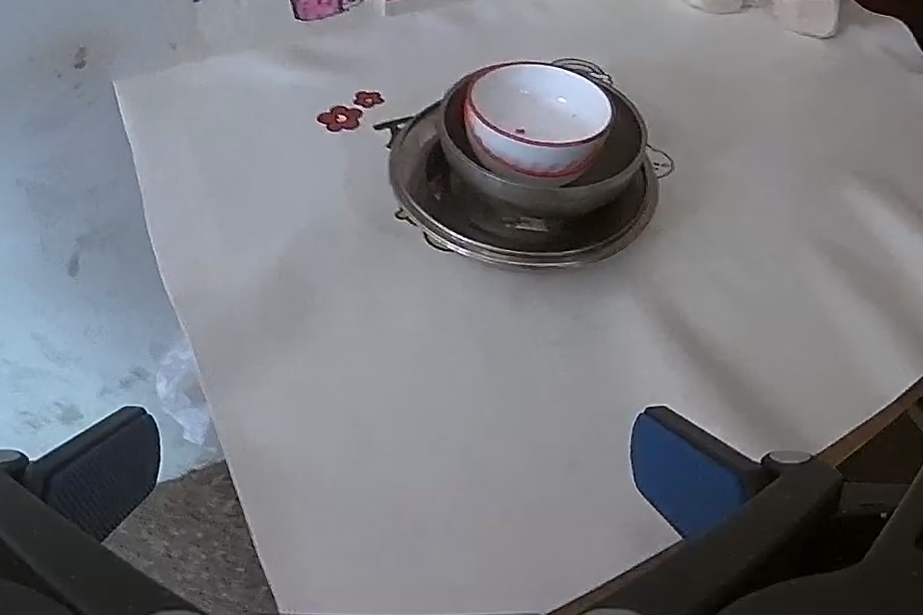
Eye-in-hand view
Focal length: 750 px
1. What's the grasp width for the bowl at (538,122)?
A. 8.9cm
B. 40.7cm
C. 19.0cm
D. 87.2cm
A
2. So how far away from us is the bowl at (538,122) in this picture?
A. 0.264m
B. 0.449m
B
